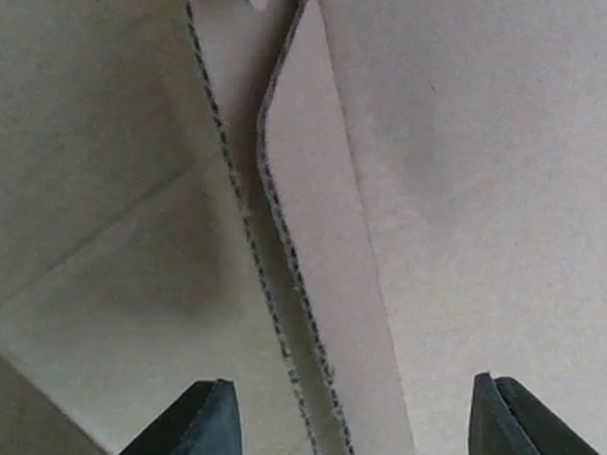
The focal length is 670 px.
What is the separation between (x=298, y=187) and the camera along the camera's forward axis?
9.2cm

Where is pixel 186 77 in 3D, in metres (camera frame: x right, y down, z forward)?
(-0.016, -0.021, 0.093)

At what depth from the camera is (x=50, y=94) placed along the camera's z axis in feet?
0.283

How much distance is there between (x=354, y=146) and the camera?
0.107m

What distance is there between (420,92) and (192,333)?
54 mm

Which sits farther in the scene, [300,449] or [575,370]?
[575,370]

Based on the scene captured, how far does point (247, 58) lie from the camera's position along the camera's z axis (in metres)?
0.086

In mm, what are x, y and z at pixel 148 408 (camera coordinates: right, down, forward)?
(-24, 28, 109)

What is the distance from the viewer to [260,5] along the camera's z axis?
3.25 inches

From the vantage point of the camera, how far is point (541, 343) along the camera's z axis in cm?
15.1

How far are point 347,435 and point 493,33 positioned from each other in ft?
0.240

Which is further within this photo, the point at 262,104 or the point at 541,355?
the point at 541,355

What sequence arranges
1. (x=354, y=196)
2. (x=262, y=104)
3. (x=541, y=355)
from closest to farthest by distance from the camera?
(x=262, y=104) → (x=354, y=196) → (x=541, y=355)

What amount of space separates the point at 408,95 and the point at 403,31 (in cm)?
1.1

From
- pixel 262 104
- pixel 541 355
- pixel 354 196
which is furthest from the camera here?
pixel 541 355

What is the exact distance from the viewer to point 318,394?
109 millimetres

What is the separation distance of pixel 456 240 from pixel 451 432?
4.6cm

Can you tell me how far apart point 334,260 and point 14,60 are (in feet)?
0.169

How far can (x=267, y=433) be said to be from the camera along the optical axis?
0.403 ft

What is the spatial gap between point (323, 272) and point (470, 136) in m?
0.041

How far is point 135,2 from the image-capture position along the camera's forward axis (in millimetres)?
87

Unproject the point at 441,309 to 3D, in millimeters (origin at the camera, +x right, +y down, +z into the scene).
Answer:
(27, 16, 130)

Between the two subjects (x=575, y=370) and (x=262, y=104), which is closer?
(x=262, y=104)
